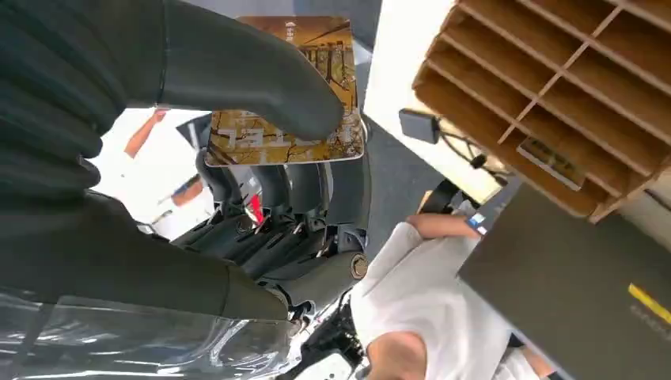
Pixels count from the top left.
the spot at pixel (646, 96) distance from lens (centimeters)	25.8
